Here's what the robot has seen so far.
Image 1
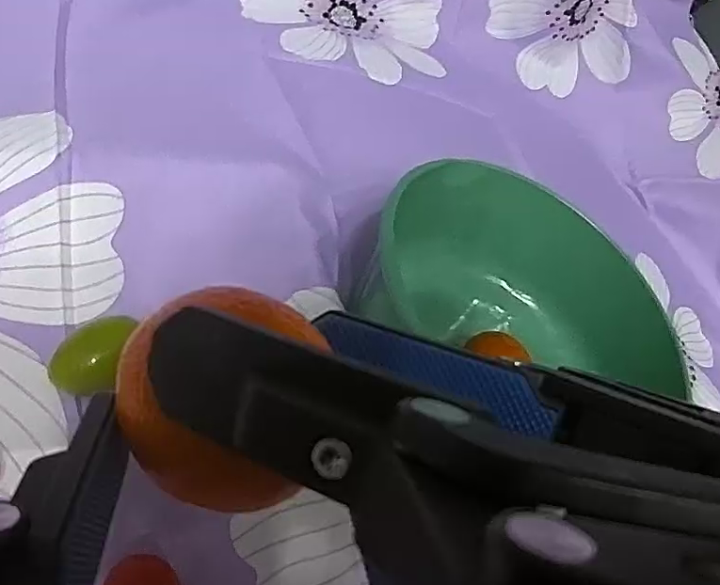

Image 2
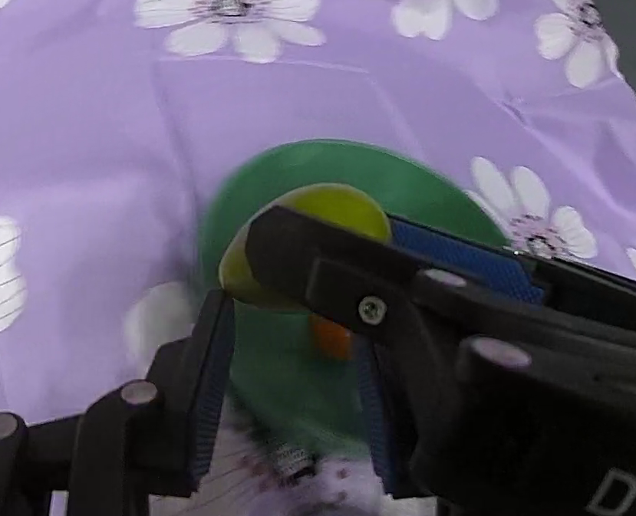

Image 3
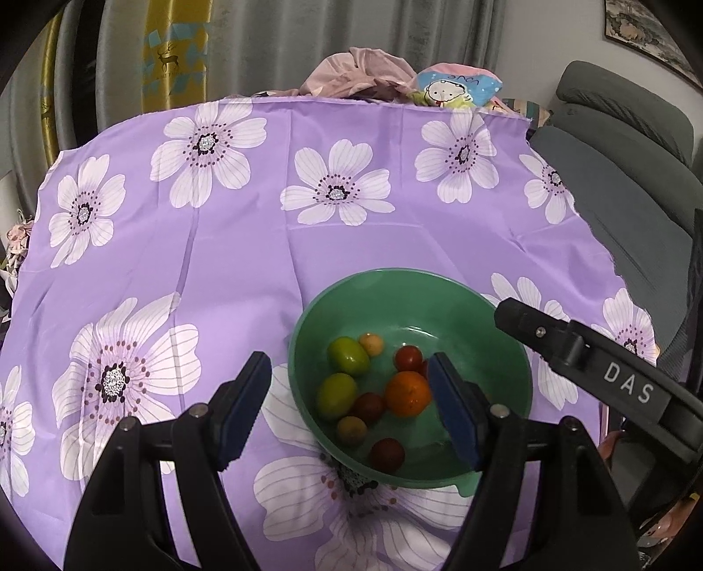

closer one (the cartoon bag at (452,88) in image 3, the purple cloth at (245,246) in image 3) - the purple cloth
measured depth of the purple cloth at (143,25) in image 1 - 41 cm
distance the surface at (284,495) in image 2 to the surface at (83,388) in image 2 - 12 cm
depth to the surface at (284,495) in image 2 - 21 cm
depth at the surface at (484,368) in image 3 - 25 cm
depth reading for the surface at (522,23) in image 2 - 60 cm
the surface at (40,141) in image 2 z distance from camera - 30 cm
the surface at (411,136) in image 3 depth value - 53 cm
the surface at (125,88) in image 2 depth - 36 cm
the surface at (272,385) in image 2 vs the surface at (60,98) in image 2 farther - the surface at (60,98) in image 2
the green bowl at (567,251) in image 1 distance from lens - 36 cm
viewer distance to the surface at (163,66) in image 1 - 38 cm
